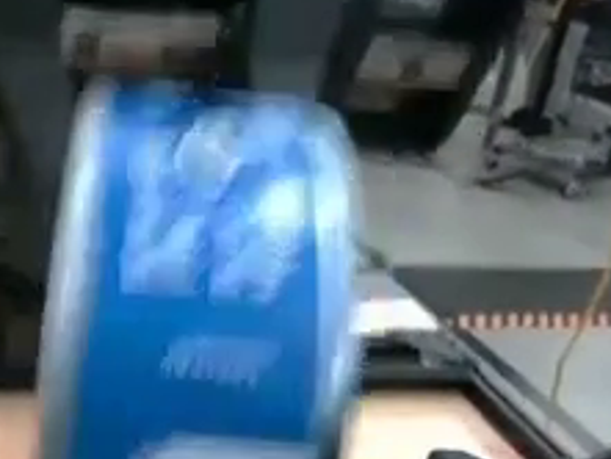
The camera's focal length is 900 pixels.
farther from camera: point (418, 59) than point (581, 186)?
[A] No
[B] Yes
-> A
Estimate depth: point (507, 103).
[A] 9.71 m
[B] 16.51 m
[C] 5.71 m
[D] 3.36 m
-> C
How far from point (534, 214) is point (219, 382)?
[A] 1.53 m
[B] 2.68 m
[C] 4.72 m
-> C
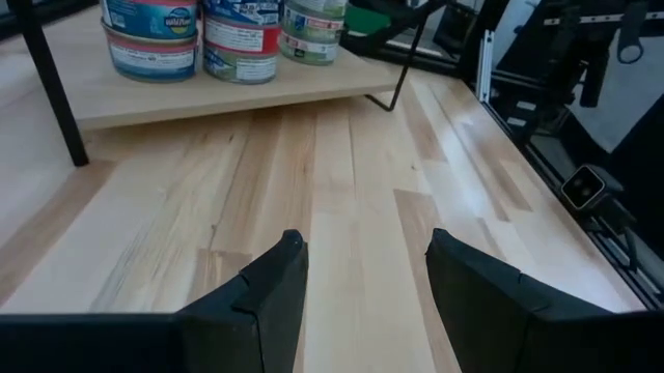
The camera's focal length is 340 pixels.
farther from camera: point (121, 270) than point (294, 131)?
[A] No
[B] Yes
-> A
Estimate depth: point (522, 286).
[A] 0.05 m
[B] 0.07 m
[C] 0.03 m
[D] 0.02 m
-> B
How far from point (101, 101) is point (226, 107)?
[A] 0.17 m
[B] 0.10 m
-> B
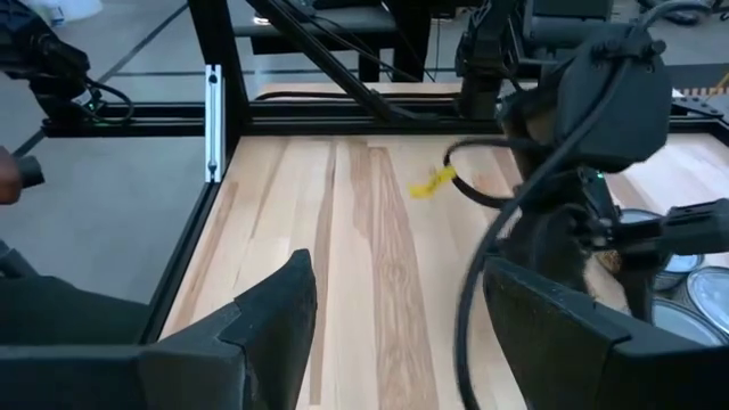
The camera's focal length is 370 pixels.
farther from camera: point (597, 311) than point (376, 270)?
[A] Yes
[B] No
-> B
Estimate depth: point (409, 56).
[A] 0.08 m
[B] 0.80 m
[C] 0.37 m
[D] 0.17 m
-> B
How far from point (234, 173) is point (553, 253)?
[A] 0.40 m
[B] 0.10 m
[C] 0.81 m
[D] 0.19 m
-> A
